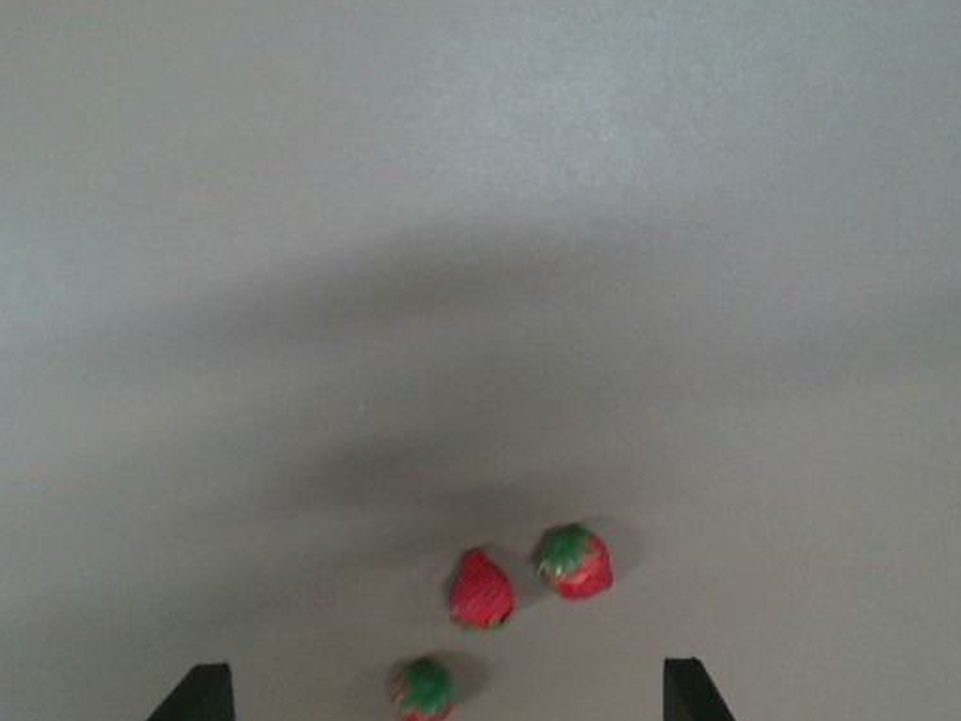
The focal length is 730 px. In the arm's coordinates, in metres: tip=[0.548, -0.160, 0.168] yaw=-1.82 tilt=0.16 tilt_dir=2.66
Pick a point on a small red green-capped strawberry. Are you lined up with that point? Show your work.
Small red green-capped strawberry: at (573, 559)
Where the gripper would land: (486, 429)
Gap right in the picture ~ 0.040 m
Gap up in the picture ~ -0.058 m
Picture right, in the arm's axes = (cos(yaw), sin(yaw)) = (cos(-1.82), sin(-1.82)) = (-0.247, -0.969)
Picture up, in the arm's axes = (-sin(yaw), cos(yaw)) = (0.969, -0.247)
Move = gap right * picture right + gap up * picture up = 0.040 * (-0.247, -0.969) + (-0.058) * (0.969, -0.247) = (-0.066, -0.024) m
Goal = tip + move = (0.548, -0.160) + (-0.066, -0.024) = (0.482, -0.184) m
Distance to move = sqrt((-0.066)**2 + (-0.024)**2) = 0.070 m
Lined up (within 0.02 m)? 0.070 >= 0.02, so no
